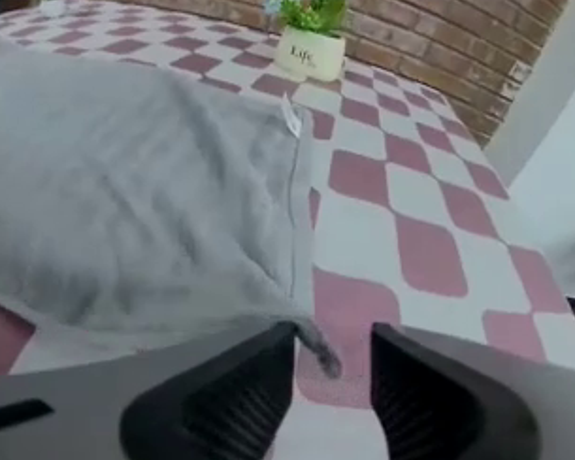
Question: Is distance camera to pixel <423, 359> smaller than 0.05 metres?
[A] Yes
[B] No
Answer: [B]

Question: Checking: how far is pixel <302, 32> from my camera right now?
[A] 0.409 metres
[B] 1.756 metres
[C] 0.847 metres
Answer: [A]

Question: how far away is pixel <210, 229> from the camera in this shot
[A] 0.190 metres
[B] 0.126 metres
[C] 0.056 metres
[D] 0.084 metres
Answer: [A]

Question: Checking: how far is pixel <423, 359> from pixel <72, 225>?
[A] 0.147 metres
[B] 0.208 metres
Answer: [B]

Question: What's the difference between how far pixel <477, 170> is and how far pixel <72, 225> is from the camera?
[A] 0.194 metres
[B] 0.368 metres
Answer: [A]

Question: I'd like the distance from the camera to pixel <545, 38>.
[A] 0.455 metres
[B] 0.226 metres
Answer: [A]

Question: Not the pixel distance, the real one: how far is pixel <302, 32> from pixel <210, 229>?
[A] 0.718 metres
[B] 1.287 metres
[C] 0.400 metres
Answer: [C]

